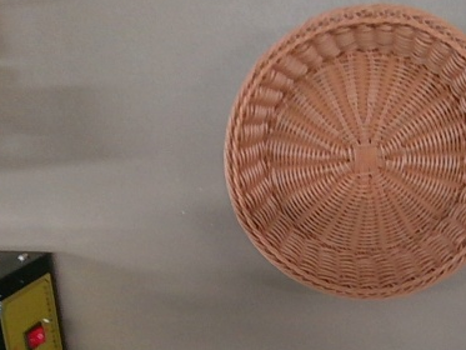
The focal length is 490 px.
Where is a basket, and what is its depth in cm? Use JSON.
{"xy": [372, 145], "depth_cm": 51.9}
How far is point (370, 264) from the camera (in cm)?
54.8
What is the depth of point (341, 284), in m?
0.529
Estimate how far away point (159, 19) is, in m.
0.512
